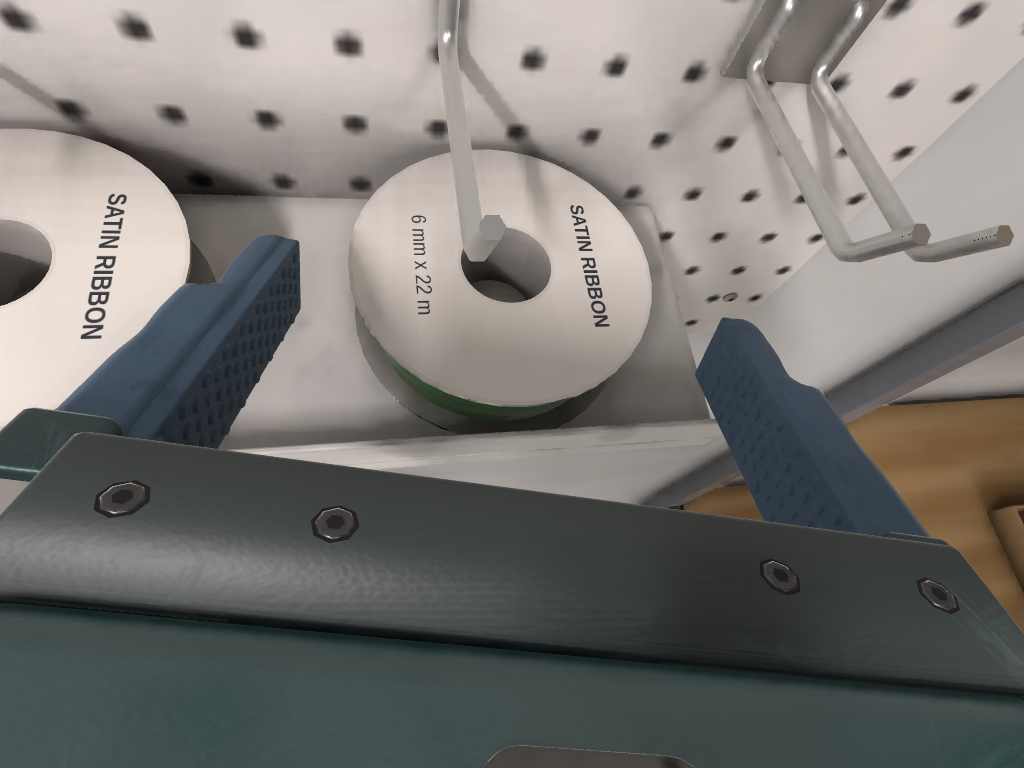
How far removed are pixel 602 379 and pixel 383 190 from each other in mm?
86

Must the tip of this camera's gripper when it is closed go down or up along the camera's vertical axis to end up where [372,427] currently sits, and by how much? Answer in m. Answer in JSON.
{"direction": "down", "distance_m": 0.032}

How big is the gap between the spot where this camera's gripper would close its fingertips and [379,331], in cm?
3.6

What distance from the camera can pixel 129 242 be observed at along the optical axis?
147 millimetres

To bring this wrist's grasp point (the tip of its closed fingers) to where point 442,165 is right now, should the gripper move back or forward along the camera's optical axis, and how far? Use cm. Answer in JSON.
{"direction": "forward", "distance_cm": 2.5}

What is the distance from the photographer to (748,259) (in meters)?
0.271

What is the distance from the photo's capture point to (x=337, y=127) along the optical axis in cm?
17.3

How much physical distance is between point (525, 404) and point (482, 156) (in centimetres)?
8.7

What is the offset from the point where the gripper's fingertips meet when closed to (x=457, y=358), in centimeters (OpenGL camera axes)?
(-1.5, -1.2, 0.2)

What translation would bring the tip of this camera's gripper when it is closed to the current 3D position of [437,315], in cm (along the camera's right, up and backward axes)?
(-2.1, 0.0, -0.3)

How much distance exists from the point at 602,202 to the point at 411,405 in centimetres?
8.9

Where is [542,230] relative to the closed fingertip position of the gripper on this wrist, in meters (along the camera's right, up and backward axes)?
(0.009, 0.028, -0.022)

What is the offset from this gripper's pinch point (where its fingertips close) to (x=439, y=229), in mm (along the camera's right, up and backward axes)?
(-22, 26, -15)

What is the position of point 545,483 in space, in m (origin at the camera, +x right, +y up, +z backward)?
(0.045, -0.134, -0.756)

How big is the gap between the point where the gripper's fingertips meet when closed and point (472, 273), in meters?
0.043

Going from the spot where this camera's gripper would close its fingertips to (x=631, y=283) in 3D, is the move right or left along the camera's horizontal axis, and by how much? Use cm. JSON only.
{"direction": "right", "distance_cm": 3.6}

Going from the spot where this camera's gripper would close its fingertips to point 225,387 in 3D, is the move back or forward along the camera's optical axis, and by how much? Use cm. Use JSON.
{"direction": "back", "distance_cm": 4.8}

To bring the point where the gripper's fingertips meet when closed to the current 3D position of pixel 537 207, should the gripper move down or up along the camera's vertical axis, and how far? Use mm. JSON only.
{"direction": "up", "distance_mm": 36}

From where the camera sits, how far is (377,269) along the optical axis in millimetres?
157

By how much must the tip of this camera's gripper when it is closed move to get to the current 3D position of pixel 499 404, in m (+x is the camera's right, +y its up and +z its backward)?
(-0.004, -0.025, 0.005)
